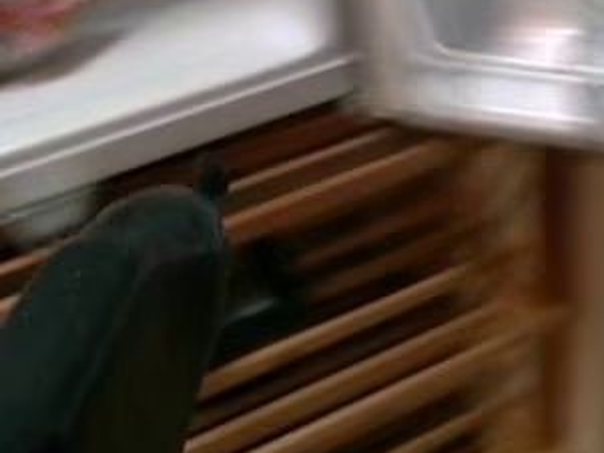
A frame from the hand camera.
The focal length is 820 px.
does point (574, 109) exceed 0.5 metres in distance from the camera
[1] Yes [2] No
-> 2
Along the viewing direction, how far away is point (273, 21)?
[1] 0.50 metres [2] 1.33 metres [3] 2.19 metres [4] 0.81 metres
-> 1
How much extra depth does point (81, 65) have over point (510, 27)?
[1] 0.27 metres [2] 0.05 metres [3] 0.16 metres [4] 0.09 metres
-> 3
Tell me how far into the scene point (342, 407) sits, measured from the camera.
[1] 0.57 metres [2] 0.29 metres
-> 1
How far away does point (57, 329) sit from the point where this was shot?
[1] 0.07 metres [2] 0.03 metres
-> 1
